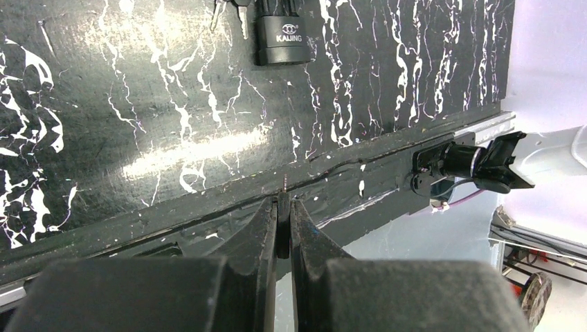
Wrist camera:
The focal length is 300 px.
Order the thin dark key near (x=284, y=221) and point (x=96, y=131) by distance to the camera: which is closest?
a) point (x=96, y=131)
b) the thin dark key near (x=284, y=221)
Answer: b
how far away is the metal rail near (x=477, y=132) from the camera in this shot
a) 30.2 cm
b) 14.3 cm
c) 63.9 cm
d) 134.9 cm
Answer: c
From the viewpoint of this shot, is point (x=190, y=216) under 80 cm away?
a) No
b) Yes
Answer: b
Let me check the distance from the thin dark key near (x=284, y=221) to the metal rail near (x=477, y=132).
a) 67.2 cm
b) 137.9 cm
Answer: a
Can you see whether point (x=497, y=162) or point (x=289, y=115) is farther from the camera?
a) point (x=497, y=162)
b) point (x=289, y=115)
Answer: a
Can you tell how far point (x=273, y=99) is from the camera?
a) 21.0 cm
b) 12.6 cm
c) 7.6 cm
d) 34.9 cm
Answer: d
